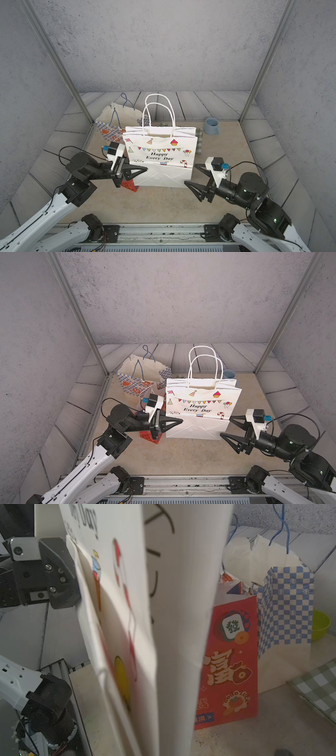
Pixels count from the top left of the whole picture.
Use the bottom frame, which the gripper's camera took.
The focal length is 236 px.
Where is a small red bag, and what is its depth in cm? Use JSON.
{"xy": [232, 659], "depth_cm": 43.9}
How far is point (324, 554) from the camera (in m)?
0.650
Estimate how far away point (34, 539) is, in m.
0.235
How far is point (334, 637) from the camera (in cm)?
62.9
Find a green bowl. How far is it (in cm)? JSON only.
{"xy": [320, 624], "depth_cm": 65.9}
